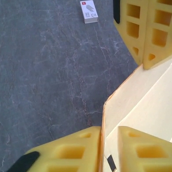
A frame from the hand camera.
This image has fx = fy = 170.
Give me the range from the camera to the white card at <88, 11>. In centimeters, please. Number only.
38.8
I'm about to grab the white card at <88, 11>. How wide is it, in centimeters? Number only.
3.1
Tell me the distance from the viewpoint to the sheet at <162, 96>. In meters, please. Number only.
0.174
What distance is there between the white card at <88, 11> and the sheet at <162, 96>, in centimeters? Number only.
28.4
